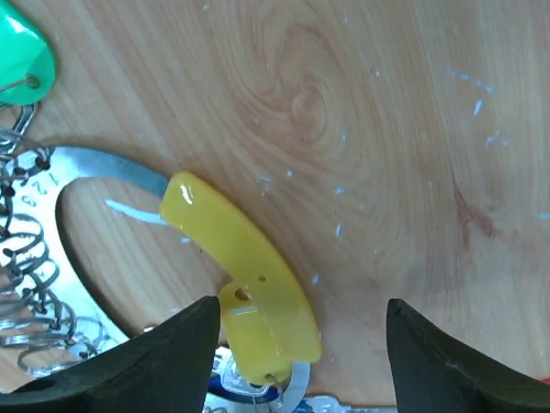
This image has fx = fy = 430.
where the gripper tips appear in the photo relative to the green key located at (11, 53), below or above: below
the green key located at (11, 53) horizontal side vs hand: left
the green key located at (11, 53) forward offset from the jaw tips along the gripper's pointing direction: 2.4 centimeters
